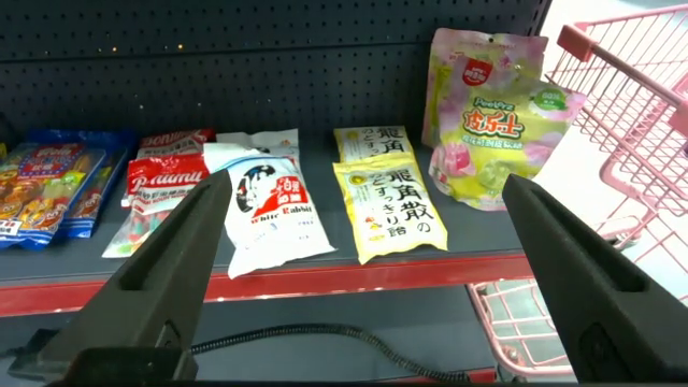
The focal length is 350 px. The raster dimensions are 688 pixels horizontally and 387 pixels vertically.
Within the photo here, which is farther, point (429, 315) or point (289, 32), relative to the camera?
point (429, 315)

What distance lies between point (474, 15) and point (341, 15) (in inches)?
8.08

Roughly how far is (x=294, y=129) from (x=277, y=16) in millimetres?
184

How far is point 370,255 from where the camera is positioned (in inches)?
18.00

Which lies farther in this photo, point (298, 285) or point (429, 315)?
point (429, 315)

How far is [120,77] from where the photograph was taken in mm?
555

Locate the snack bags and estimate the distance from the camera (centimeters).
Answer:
[388, 204], 50.9 centimeters

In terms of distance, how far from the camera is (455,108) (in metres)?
0.492

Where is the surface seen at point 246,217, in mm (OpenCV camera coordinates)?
(-130, 23, 473)

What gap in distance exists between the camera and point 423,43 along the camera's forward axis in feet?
1.845

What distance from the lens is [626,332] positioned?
0.073 meters

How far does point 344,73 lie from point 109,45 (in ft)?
1.167

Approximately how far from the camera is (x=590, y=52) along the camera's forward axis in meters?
0.468

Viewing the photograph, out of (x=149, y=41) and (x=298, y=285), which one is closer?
(x=298, y=285)

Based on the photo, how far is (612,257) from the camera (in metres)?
0.087

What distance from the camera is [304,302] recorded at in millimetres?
822

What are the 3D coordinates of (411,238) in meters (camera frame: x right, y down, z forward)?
(0.089, 0.050, 0.469)

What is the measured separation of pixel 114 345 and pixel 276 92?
0.573 m
